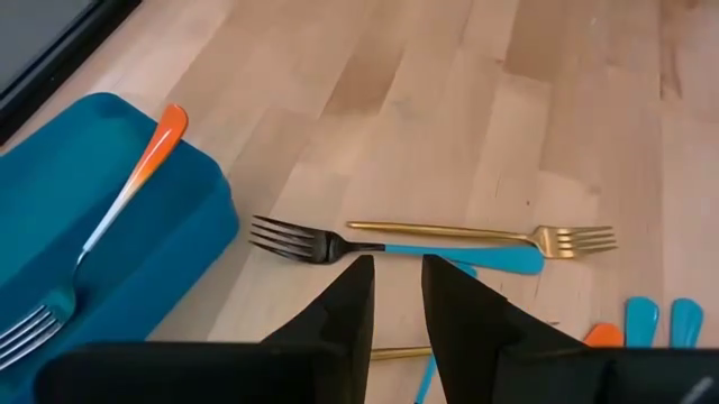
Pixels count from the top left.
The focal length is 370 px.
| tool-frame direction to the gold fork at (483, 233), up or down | down |
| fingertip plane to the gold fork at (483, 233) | 14.5 centimeters |
